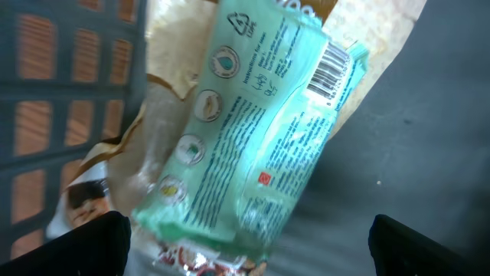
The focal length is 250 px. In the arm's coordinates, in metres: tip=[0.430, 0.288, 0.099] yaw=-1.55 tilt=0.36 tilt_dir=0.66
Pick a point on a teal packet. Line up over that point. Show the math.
Teal packet: at (220, 203)
Where the gripper would land: (255, 199)
Offset right in the picture ~ -0.016 m
Offset up in the picture ~ 0.000 m
Picture right, in the arm's axes = (cos(yaw), sin(yaw)) = (cos(-1.55), sin(-1.55)) = (0.021, -1.000)
Picture up, in the arm's axes = (-sin(yaw), cos(yaw)) = (1.000, 0.021)
Move = offset right * picture right + offset up * picture up = -0.016 * (0.021, -1.000) + 0.000 * (1.000, 0.021) = (0.000, 0.016) m
Goal = tip + move = (0.430, 0.288) + (0.000, 0.016) = (0.430, 0.304) m
Length of the move = sqrt(0.000**2 + 0.016**2) = 0.016 m
Already lined up (within 0.02 m)? 0.016 < 0.02, so yes
